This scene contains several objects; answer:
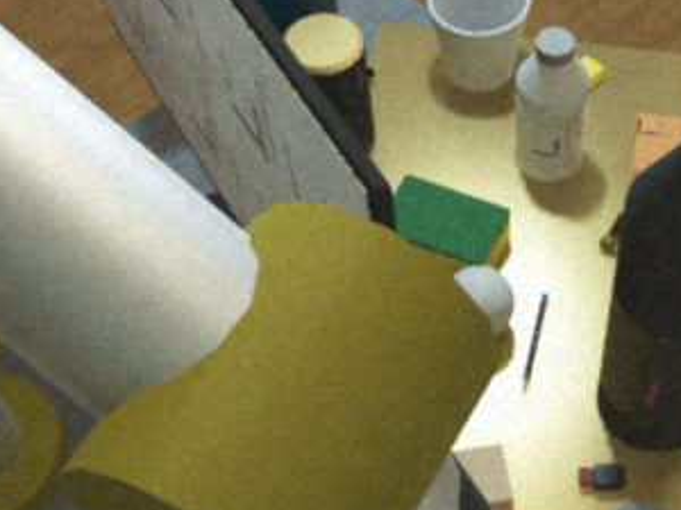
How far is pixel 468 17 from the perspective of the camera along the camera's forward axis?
3.606 ft

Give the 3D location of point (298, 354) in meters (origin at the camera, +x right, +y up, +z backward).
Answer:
(-0.012, -0.028, -0.342)

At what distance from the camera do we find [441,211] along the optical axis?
0.97 metres

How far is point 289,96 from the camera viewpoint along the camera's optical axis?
0.57 meters

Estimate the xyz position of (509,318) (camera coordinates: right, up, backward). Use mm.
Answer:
(129, -48, -907)

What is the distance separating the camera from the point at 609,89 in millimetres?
1073

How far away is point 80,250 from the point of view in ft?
1.15

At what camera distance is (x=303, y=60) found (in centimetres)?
95.9

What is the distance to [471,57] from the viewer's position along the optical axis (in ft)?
3.42

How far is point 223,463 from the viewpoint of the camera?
324 millimetres
